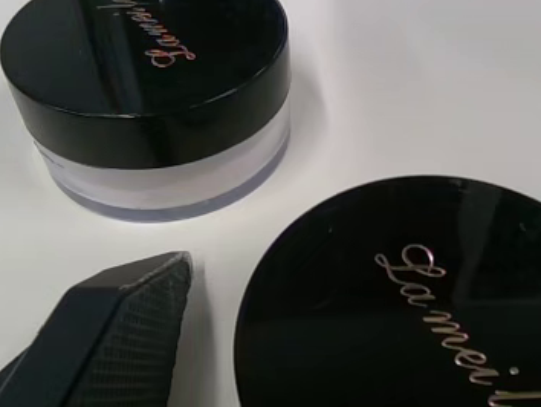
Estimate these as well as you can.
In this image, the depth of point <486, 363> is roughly 6 centimetres.
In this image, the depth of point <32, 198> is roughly 13 centimetres.
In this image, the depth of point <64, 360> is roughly 6 centimetres.
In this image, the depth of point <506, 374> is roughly 6 centimetres.
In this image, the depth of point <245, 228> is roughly 12 centimetres.
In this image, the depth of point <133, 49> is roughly 11 centimetres.
